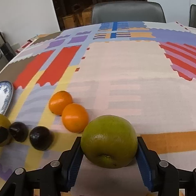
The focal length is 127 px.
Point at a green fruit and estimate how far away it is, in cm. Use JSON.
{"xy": [109, 141], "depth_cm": 8.8}
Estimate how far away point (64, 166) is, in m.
0.07
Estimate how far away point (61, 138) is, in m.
0.14
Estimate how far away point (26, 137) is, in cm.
14.6
